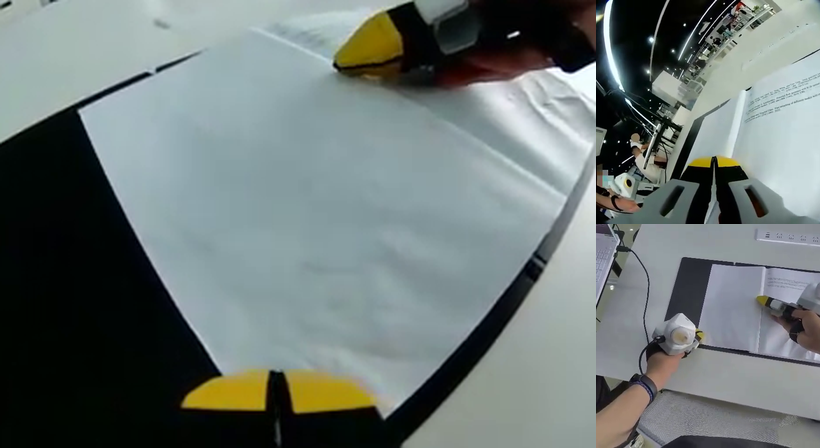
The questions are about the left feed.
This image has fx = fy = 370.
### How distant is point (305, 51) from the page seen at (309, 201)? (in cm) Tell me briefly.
The estimated distance from point (305, 51) to the page seen at (309, 201) is 16.6 cm.

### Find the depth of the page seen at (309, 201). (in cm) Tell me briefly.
The depth of the page seen at (309, 201) is 17.8 cm.

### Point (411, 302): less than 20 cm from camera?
Yep.

